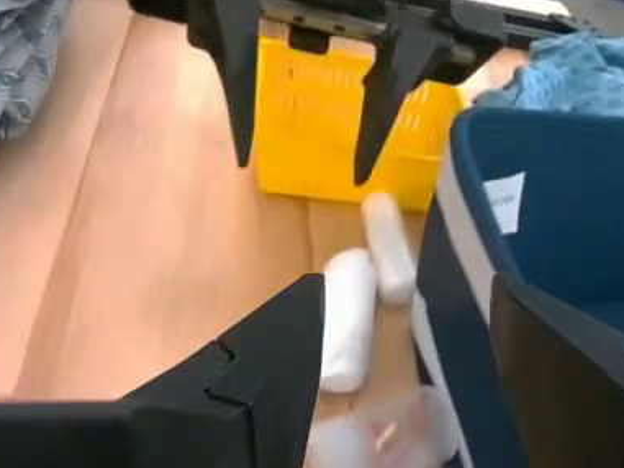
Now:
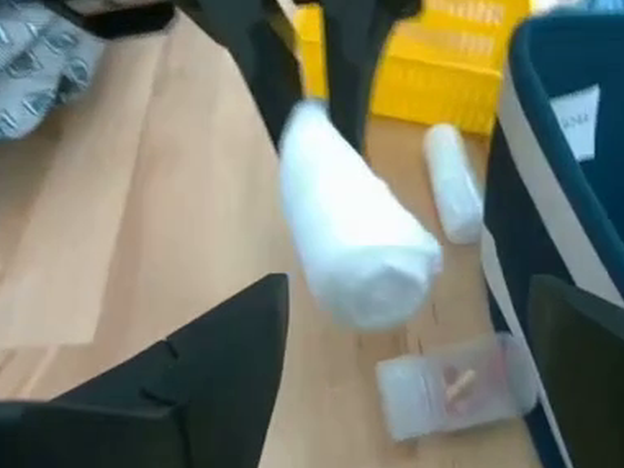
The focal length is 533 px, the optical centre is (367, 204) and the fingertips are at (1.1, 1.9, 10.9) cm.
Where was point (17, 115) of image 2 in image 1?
out of view
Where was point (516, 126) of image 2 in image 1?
[452, 202]
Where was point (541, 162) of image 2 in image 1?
[472, 233]
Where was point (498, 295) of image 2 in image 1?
[425, 351]
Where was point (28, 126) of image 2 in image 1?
out of view
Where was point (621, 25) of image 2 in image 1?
[547, 122]
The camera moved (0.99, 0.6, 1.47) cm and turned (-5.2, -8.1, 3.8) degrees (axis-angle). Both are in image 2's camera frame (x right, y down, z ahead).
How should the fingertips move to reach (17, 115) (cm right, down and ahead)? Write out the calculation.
In image 1: out of view, so can't triangulate
Estimated depth ≈ 28.1 cm
Right of the camera ≈ -18.7 cm
Down from the camera ≈ -4.8 cm
Offset = (right, down, depth) − fingertips = (-18.7, -4.8, 28.1) − (1.1, 1.9, 10.9) = (-19.8, -6.7, 17.2) cm
Between the fingers? no
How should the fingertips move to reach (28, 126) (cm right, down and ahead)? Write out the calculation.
In image 1: out of view, so can't triangulate
Estimated depth ≈ 28.0 cm
Right of the camera ≈ -18.0 cm
Down from the camera ≈ -4.2 cm
Offset = (right, down, depth) − fingertips = (-18.0, -4.2, 28.0) − (1.1, 1.9, 10.9) = (-19.1, -6.1, 17.1) cm
Between the fingers? no
